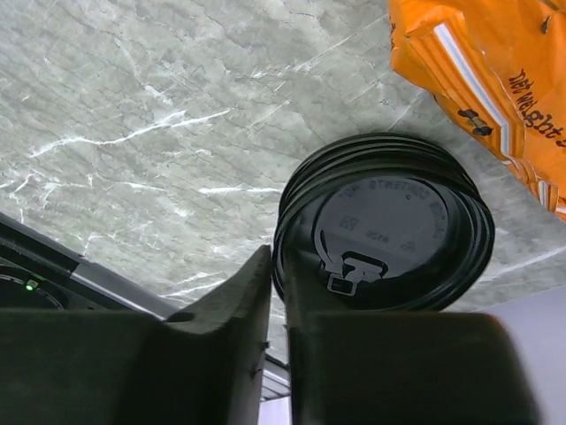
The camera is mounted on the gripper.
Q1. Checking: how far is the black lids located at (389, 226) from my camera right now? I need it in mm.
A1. 153 millimetres

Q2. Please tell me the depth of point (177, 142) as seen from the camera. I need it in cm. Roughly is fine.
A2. 18 centimetres

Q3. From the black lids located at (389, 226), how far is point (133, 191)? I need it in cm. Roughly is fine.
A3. 15 centimetres

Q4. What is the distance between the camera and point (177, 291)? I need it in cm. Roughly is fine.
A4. 29 centimetres

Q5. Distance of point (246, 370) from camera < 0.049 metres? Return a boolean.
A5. False

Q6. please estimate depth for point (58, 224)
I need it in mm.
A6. 247 millimetres

